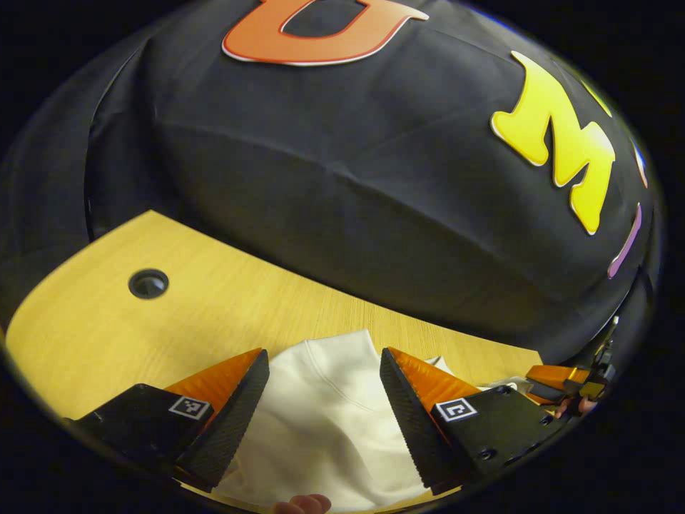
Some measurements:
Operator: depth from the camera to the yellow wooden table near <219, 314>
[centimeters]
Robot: About 27.1 cm from the camera.
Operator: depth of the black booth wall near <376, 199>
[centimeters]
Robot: About 27.7 cm from the camera.
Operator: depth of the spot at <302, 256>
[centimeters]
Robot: About 35.6 cm from the camera.
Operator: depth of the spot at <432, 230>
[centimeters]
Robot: About 29.4 cm from the camera.
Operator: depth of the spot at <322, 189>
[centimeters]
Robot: About 28.0 cm from the camera.
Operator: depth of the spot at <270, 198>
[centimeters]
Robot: About 29.8 cm from the camera.
